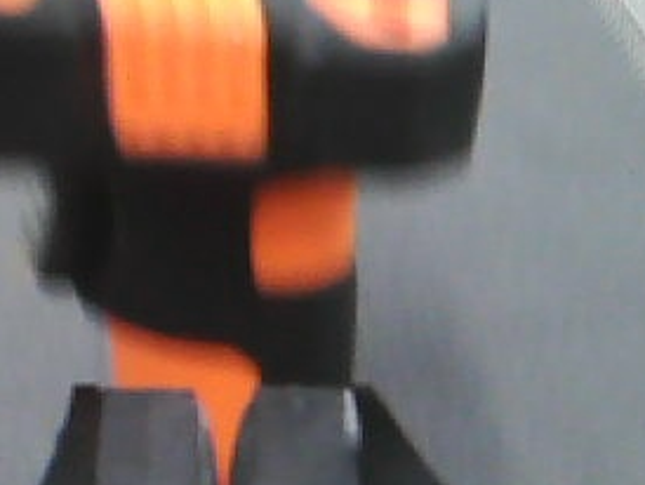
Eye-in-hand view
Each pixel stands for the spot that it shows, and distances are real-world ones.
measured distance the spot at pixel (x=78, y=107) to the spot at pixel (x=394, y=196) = 24 centimeters
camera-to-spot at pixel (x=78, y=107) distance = 15 centimeters
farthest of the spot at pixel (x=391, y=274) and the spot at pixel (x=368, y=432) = the spot at pixel (x=391, y=274)
